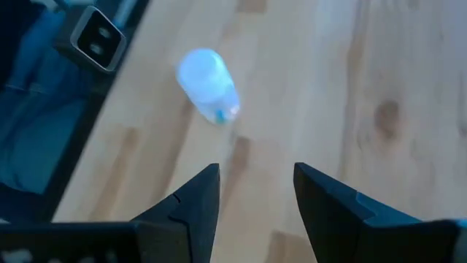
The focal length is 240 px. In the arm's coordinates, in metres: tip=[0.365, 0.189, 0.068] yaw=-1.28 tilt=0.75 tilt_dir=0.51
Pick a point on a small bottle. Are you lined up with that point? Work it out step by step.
Small bottle: pixel (203, 77)
Going straight down, the gripper lands at: (272, 191)
Offset right in the image ≈ -0.036 m
Offset up in the image ≈ 0.064 m
Image right, in the arm's axes = (cos(yaw), sin(yaw)) = (cos(-1.28), sin(-1.28)) = (0.287, -0.958)
Image up, in the arm's axes = (-sin(yaw), cos(yaw)) = (0.958, 0.287)
Move = offset right × image right + offset up × image up = -0.036 × (0.287, -0.958) + 0.064 × (0.958, 0.287) = (0.051, 0.053) m
Goal = tip + move = (0.365, 0.189) + (0.051, 0.053) = (0.416, 0.242) m
Distance to move = √(0.051² + 0.053²) = 0.074 m
Lined up (within 0.02 m)? 0.074 ≥ 0.02, so no
